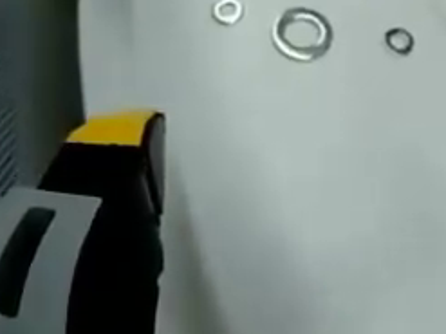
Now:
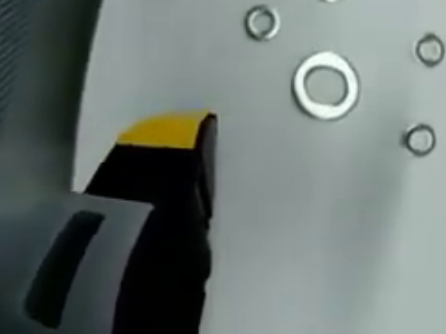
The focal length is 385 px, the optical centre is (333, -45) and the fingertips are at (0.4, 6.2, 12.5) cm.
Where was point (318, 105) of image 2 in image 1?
[301, 49]
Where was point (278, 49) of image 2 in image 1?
[249, 23]
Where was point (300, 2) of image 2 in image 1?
out of view
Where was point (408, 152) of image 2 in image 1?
[394, 54]
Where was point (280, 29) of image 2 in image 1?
[243, 10]
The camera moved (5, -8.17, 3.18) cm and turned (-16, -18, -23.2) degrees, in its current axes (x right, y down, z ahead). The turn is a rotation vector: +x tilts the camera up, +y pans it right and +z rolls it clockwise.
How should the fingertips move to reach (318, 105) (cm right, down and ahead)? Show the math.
Same point in image 1: (301, 49)
Lens distortion: small
Corrected for the turn = (301, 49) rotated by (16, 18, 23.2) degrees = (407, -53)
Parallax in y = -53 − 105 = -158 px
Pixels from centre = -53 − (-45) = -8 px
Depth = (focal length × move down − pixels from centre × move ahead) ÷ parallax = (385 × (-8.17) − (-8) × 3.18) ÷ (-158) = (-3145.45 − (-25.44)) ÷ (-158) = -3120.01 ÷ (-158) = 19.7 cm
Right of the camera ≈ -0.8 cm
Down from the camera ≈ 8.1 cm
From the fingertips = (right, down, depth) − fingertips = (-0.8, 8.1, 19.7) − (0.4, 6.2, 12.5) = (-1.2, 1.9, 7.2) cm
Would closing now pinch that exact spot? no
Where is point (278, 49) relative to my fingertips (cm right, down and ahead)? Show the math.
Same point in image 1: (249, 23)
Lens distortion: small
Corrected for the turn = (249, 23) rotated by (16, 18, 23.2) degrees = (371, -97)
Parallax in y = -97 − 49 = -146 px
Pixels from centre = -97 − (-45) = -52 px
Depth = (focal length × move down − pixels from centre × move ahead) ÷ parallax = (385 × (-8.17) − (-52) × 3.18) ÷ (-146) = (-3145.45 − (-165.36)) ÷ (-146) = -2980.09 ÷ (-146) = 20.4 cm
Right of the camera ≈ -3.0 cm
Down from the camera ≈ 5.2 cm
From the fingertips = (right, down, depth) − fingertips = (-3.0, 5.2, 20.4) − (0.4, 6.2, 12.5) = (-3.4, -1.0, 7.9) cm
Would closing now pinch that exact spot? no
